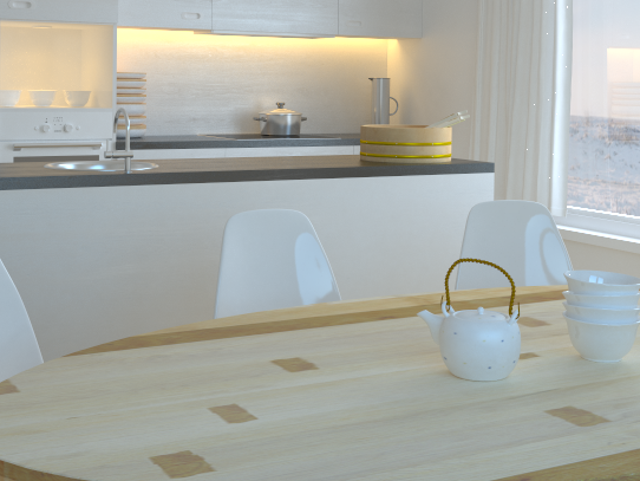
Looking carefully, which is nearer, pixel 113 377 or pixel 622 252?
pixel 113 377

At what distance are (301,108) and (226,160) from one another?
236cm

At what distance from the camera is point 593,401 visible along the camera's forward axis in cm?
180

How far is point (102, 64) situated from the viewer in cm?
538

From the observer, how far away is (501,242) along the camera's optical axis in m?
3.27

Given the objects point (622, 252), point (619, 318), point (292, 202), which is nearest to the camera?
point (619, 318)

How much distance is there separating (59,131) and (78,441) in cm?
378

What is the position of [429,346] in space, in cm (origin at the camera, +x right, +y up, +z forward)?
(22, -21, 215)

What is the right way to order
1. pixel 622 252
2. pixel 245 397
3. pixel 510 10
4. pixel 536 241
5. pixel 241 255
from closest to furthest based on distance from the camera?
1. pixel 245 397
2. pixel 241 255
3. pixel 536 241
4. pixel 622 252
5. pixel 510 10

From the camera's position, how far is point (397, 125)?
4.46 metres

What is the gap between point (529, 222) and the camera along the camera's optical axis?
3.28 m

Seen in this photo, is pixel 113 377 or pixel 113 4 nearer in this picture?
pixel 113 377

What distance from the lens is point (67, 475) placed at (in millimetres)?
1438

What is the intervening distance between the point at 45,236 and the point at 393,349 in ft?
5.28

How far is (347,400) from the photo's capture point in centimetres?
179

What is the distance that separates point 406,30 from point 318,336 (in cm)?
434

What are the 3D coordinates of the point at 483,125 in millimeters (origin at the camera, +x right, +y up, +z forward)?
(905, 633, 5754)

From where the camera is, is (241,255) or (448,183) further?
(448,183)

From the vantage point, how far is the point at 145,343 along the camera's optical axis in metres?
2.14

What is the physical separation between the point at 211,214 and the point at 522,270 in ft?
3.52

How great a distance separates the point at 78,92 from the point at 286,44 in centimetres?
146

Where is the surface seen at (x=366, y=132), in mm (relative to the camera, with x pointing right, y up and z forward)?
(189, 434, 4207)

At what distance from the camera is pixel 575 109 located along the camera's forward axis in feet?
17.6
